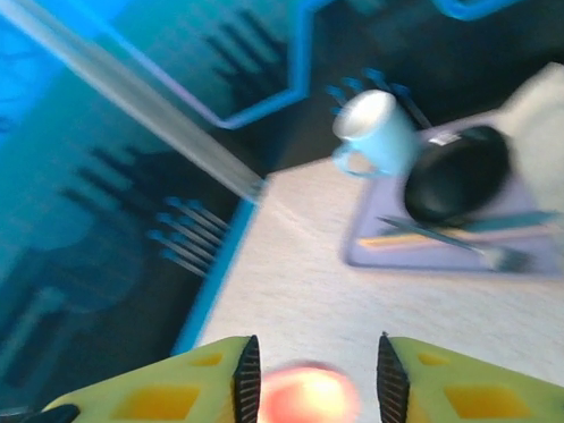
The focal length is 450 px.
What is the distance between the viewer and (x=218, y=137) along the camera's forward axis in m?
0.88

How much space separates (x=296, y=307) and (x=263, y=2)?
0.42 metres

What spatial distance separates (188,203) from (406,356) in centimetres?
83.0

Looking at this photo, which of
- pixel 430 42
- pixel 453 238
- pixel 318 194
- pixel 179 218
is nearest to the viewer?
pixel 453 238

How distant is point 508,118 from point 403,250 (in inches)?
7.98

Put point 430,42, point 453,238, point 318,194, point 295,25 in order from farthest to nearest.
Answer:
point 318,194 > point 295,25 > point 430,42 > point 453,238

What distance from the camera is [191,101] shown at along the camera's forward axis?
811 mm

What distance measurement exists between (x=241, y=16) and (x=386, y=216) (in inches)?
13.30

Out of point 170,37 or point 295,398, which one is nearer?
point 295,398

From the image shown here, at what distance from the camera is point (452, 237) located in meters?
0.49

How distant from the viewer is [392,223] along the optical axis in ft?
1.90

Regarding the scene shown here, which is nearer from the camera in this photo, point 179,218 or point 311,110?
point 311,110

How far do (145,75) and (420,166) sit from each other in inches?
20.05

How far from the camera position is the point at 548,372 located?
14.25 inches

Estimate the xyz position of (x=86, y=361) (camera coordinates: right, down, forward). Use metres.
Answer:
(-0.307, 0.236, 0.729)

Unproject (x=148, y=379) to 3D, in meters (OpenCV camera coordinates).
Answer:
(-0.021, 0.027, 0.073)

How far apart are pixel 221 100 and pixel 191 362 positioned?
2.414 ft

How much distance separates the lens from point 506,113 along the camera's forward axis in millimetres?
509

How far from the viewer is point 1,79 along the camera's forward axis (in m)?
0.70

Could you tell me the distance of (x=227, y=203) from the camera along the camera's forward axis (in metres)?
0.94

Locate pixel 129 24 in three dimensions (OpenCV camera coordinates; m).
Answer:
(-0.237, -0.293, 0.697)

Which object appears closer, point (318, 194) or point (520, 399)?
point (520, 399)

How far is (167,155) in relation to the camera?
864 mm
